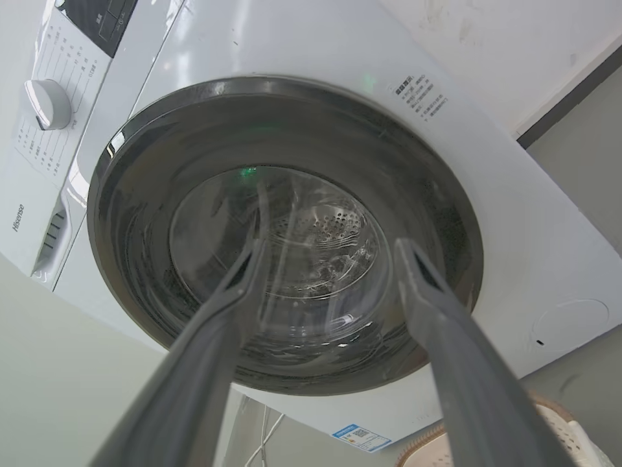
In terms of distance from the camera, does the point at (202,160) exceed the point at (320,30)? yes
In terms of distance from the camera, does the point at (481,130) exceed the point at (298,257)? no
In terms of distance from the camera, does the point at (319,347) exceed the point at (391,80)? yes
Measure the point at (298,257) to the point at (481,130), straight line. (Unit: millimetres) 299mm
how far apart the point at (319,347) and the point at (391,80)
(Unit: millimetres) 393mm
